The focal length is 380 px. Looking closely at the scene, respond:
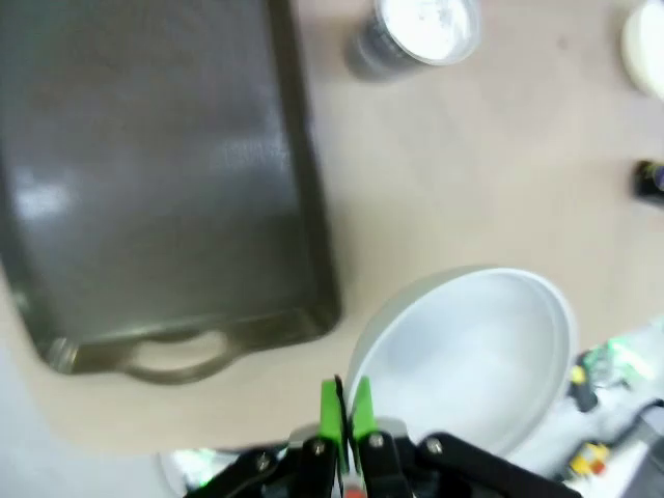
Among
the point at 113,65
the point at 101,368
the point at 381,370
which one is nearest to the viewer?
the point at 381,370

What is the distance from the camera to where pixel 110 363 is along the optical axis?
0.272 metres

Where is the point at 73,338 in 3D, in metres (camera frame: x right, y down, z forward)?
(-0.211, 0.069, 0.263)

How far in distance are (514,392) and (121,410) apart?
1.105ft

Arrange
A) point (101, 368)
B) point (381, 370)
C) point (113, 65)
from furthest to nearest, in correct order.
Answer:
1. point (101, 368)
2. point (113, 65)
3. point (381, 370)

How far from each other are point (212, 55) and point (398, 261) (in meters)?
0.226

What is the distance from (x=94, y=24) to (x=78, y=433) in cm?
37.8

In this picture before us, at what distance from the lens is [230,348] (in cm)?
29.7

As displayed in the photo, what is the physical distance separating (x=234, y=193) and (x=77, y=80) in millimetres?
144

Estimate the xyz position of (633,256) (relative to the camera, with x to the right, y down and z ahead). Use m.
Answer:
(0.454, -0.001, 0.419)

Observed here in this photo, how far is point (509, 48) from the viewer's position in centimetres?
28.5

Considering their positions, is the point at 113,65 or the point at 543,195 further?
the point at 543,195

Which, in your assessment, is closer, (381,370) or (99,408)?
(381,370)

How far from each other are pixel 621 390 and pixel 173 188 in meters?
0.870

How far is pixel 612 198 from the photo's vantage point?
14.97 inches

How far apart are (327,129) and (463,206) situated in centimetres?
14.4

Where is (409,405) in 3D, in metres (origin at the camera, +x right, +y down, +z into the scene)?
(0.039, 0.067, 0.160)

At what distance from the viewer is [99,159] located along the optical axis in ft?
0.730

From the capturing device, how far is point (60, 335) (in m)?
0.260

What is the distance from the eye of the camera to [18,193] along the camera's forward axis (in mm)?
215

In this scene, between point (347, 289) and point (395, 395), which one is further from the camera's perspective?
point (347, 289)

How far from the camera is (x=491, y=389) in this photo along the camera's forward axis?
16.1 centimetres

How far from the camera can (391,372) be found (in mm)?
153
